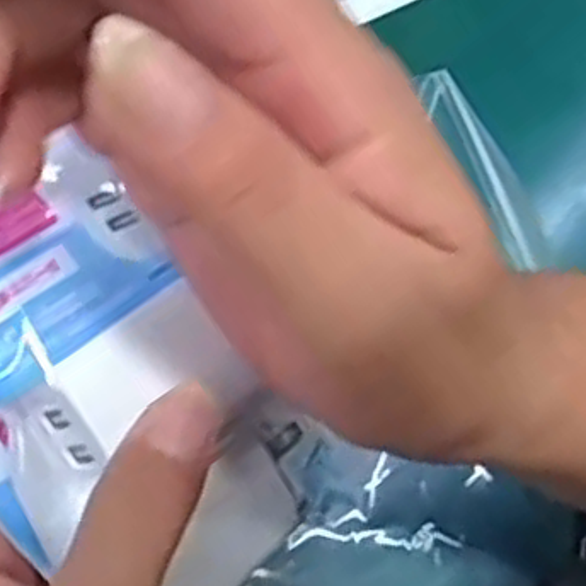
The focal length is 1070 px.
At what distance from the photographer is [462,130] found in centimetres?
38.4

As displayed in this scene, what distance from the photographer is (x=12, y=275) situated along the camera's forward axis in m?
0.225

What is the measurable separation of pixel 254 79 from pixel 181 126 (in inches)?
0.78

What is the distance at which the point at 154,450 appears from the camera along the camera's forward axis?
0.217 meters

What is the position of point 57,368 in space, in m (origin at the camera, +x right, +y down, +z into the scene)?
(-0.050, 0.016, 0.225)

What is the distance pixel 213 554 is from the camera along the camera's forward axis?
258mm

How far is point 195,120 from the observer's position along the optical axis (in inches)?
6.28

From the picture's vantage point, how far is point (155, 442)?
0.217 metres

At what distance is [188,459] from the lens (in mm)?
220

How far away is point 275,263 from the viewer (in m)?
0.170

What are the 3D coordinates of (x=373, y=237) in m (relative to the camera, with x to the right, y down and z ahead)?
(0.013, -0.009, 0.174)

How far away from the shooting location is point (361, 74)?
0.178 metres

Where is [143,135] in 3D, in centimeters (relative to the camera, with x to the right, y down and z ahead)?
(-2.2, -2.4, 15.7)
